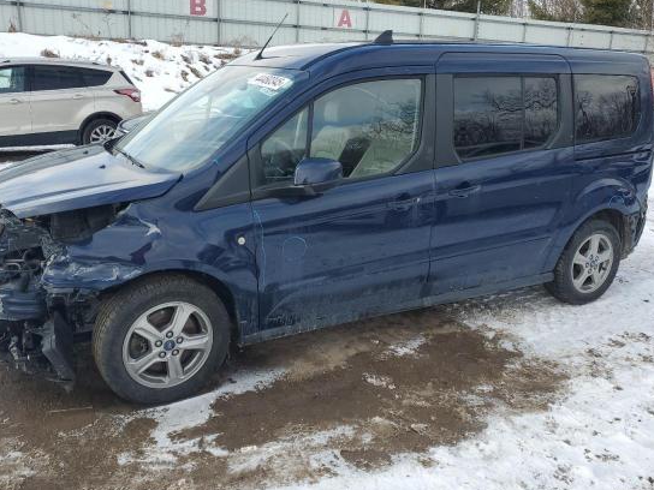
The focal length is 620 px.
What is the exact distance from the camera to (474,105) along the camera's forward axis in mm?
4182

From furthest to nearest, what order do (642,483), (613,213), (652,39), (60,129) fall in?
(652,39) > (60,129) > (613,213) > (642,483)

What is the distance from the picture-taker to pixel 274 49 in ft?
14.0

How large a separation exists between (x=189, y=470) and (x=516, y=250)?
280cm

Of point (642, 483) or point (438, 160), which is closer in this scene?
point (642, 483)

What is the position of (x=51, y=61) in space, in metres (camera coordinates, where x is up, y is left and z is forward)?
(3.26, 4.90, 10.81)

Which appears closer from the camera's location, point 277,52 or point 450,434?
point 450,434

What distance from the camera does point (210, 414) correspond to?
10.9ft

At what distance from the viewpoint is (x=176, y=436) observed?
3120mm

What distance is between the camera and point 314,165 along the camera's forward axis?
339cm

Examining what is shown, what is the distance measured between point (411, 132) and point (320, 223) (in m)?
0.90

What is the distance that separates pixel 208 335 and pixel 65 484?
1.03 metres

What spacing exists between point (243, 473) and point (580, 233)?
3.33 metres

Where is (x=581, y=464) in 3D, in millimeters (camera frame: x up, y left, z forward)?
(-1063, -1230, 3038)

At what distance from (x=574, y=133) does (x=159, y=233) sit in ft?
10.5

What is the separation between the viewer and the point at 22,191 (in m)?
3.33

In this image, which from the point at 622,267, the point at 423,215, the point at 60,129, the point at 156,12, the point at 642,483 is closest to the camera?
the point at 642,483

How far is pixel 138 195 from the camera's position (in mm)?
3166

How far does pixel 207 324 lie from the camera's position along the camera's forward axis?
3407mm

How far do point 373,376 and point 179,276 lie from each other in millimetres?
1365

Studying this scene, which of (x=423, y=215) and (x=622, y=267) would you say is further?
(x=622, y=267)

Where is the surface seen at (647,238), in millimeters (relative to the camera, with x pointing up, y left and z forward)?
(74, -3582, 7052)

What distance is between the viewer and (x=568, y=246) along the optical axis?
4901 millimetres
